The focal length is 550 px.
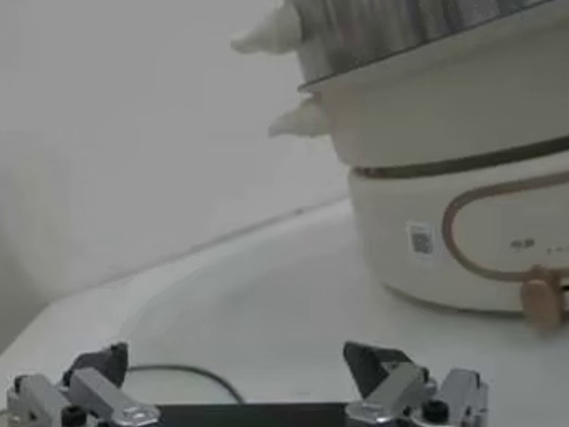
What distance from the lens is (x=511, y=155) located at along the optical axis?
272 millimetres

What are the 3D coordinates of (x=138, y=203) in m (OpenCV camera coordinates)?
(-0.190, -0.013, 0.689)

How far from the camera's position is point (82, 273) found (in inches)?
27.73

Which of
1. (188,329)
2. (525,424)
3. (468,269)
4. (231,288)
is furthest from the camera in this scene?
(231,288)

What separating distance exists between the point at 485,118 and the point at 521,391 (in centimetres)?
12.4

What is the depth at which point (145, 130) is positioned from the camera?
67.1 centimetres

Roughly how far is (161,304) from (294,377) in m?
0.251

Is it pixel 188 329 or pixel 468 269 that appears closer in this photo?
pixel 468 269

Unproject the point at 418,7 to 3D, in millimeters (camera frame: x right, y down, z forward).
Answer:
(61, -95, 265)

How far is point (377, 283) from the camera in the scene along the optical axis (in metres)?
0.420

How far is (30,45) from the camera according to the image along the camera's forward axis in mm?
641

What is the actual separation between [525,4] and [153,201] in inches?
20.76

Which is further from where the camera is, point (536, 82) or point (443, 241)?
point (443, 241)

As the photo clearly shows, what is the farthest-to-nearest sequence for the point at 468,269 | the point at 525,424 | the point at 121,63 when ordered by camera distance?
the point at 121,63, the point at 468,269, the point at 525,424

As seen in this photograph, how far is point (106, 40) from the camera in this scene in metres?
0.646

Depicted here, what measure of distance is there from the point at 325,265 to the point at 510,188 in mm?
243

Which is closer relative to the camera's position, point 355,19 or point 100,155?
point 355,19

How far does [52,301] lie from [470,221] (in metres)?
0.600

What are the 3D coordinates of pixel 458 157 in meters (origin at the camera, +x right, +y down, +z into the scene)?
(0.085, -0.028, 0.286)

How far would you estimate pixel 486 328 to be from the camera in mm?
313

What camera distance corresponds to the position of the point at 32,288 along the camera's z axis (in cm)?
70.4

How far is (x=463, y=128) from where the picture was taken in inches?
10.92

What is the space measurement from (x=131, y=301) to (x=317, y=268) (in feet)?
0.737
